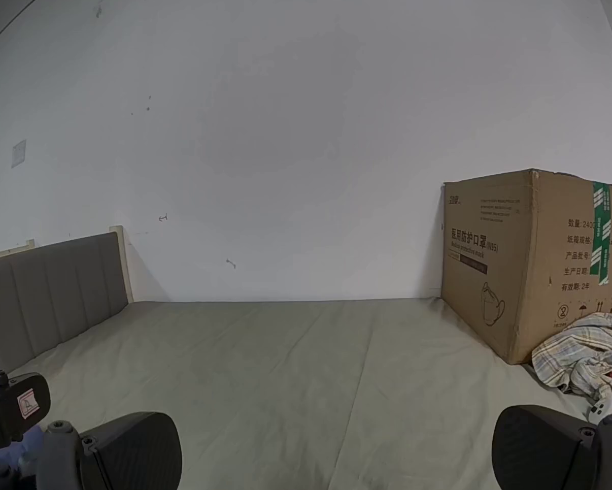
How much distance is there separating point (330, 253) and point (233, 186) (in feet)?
1.652

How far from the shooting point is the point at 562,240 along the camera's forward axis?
0.505m

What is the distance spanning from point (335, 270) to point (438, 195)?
0.541 m

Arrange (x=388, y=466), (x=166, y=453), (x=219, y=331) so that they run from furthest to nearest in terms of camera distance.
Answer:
(x=219, y=331), (x=388, y=466), (x=166, y=453)

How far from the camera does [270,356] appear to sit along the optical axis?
73.5cm

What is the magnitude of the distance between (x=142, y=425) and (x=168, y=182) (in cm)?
134.8

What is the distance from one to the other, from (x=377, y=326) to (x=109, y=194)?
1.411 m

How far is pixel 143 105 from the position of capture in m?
1.196

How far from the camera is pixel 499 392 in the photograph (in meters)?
0.466

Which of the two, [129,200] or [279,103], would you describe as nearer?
[279,103]

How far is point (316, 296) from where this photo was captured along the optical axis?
122.3cm

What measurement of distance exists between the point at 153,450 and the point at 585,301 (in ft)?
2.975

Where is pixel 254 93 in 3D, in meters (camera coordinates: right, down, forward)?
(-0.234, -0.653, 1.136)

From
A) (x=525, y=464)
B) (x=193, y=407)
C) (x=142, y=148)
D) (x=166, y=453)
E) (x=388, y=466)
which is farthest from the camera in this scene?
(x=142, y=148)

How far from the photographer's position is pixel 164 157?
1.220 meters

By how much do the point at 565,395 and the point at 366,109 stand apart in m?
1.174

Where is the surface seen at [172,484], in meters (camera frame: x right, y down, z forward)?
(-0.048, 0.077, 0.068)

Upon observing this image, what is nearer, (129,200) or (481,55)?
(481,55)

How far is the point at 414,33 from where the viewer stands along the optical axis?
1.010 m

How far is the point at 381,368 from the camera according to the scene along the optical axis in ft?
2.089

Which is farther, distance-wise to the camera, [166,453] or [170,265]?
[170,265]

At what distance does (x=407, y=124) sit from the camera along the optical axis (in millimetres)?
1083

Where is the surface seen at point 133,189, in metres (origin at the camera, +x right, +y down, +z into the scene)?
(-0.847, -0.281, 1.256)
